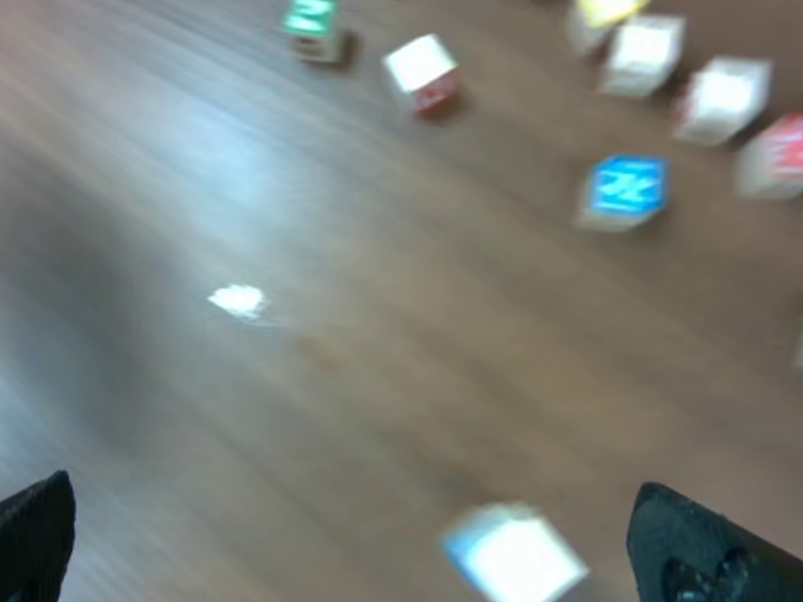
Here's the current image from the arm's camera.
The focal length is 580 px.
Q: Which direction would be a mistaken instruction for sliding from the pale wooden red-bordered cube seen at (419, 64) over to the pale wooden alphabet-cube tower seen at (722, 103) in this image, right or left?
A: Left.
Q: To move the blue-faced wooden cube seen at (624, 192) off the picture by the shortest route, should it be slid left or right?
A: Right.
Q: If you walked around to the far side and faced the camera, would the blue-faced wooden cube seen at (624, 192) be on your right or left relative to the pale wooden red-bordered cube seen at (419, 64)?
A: Left.
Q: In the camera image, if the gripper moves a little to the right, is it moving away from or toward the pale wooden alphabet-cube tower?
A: Toward.
